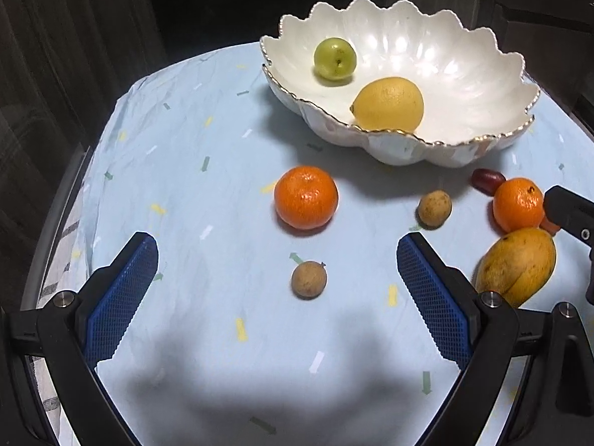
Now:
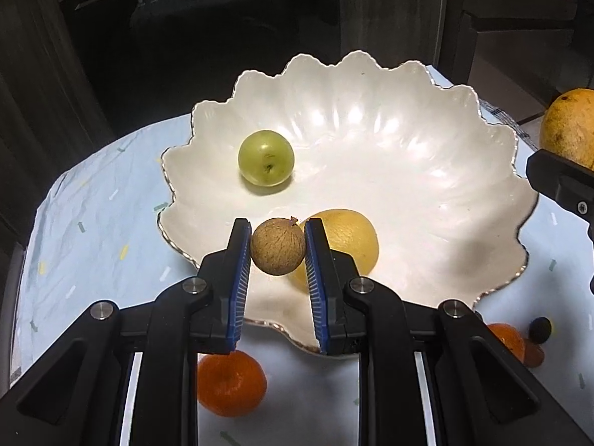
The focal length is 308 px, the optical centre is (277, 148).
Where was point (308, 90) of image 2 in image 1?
[365, 23]
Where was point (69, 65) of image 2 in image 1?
[140, 9]
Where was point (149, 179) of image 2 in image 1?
[230, 78]
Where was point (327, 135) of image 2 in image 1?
[379, 58]
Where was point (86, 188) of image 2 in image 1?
[170, 83]
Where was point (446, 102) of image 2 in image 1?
[472, 39]
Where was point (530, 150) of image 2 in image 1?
[542, 91]
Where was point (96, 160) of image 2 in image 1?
[179, 67]
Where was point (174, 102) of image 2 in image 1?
hidden
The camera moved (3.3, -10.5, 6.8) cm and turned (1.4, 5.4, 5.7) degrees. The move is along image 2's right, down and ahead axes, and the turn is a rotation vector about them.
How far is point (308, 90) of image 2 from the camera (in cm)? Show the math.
Same point in image 1: (365, 23)
Lens distortion: too large to triangulate
Depth: about 32.2 cm
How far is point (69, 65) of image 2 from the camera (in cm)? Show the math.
Same point in image 1: (140, 9)
Lens distortion: too large to triangulate
Depth: about 54.9 cm
